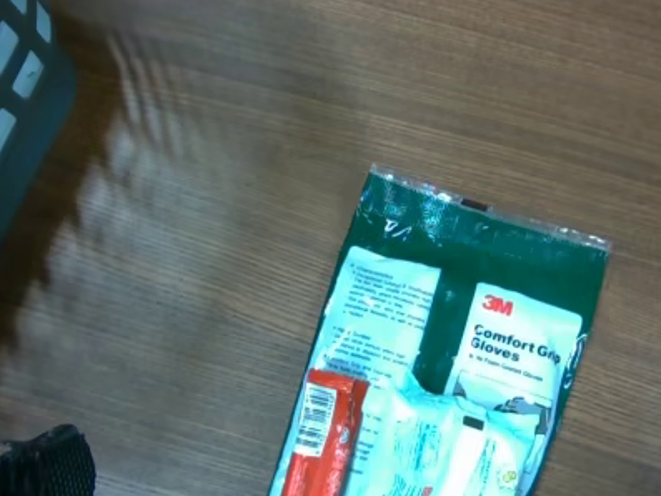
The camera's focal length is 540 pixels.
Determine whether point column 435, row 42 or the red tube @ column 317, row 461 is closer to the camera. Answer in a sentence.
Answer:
Checking point column 435, row 42 against the red tube @ column 317, row 461, the one with less depth is the red tube @ column 317, row 461.
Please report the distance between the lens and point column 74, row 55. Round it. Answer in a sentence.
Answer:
The range from the camera to point column 74, row 55 is 14 in.
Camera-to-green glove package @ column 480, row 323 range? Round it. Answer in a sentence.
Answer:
The distance from the camera to the green glove package @ column 480, row 323 comes out to 11 in.
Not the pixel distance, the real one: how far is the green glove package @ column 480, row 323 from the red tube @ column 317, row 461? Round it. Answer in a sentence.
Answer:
The actual distance between the green glove package @ column 480, row 323 and the red tube @ column 317, row 461 is close to 4 in.
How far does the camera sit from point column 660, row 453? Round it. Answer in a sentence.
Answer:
Looking through the camera, point column 660, row 453 is about 10 in away.
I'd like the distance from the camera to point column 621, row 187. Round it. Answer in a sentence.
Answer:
Point column 621, row 187 lies at roughly 12 in from the camera.
